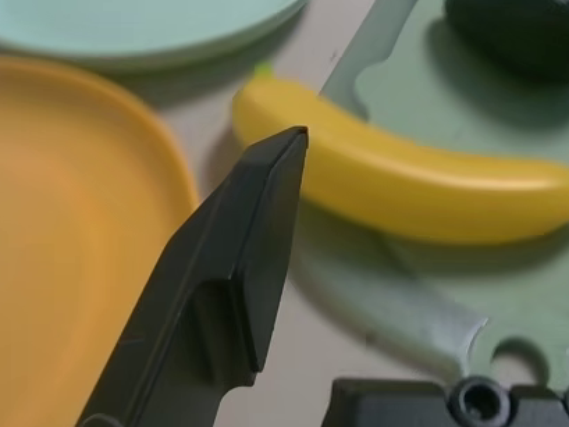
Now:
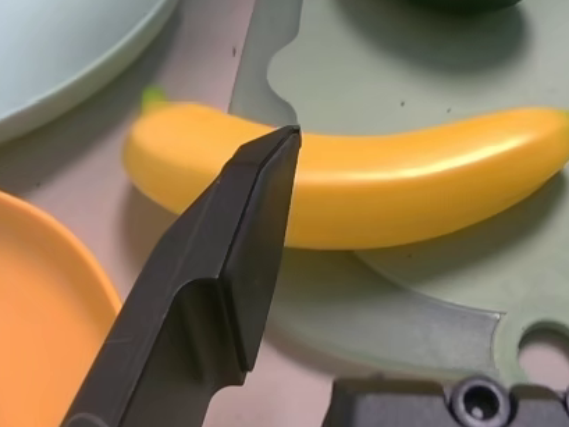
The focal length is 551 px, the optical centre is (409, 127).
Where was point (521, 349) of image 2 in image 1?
[495, 356]
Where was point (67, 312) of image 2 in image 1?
[156, 206]
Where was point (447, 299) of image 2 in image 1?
[448, 295]
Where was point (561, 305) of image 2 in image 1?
[541, 330]
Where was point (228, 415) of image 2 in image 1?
hidden
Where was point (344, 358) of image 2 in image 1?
[352, 312]
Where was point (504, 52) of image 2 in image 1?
[555, 120]
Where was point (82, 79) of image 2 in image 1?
[219, 42]
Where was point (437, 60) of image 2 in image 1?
[496, 110]
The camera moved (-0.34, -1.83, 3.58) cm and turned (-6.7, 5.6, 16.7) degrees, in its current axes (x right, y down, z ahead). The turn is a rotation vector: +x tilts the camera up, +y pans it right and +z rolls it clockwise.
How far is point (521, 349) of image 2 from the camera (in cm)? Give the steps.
Match in image 1: (495, 356)
Lens distortion: small
Corrected for the turn = (495, 356) rotated by (6.7, -5.6, -16.7) degrees = (489, 257)
Shift in y = 257 - 349 = -92 px
Pixels from centre = 257 - 127 = 130 px
Depth = (focal length · move down - pixels from centre · move ahead) / shift = (551 · (-1.83) - 130 · 3.58) / (-92) = (-1008.33 - 465.4) / (-92) = -1473.73 / (-92) = 16.0 cm
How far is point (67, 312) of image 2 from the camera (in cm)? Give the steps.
Match in image 1: (156, 206)
Lens distortion: small
Corrected for the turn = (156, 206) rotated by (6.7, -5.6, -16.7) degrees = (119, 223)
Shift in y = 223 - 312 = -89 px
Pixels from centre = 223 - 127 = 96 px
Depth = (focal length · move down - pixels from centre · move ahead) / shift = (551 · (-1.83) - 96 · 3.58) / (-89) = (-1008.33 - 343.68) / (-89) = -1352.01 / (-89) = 15.2 cm
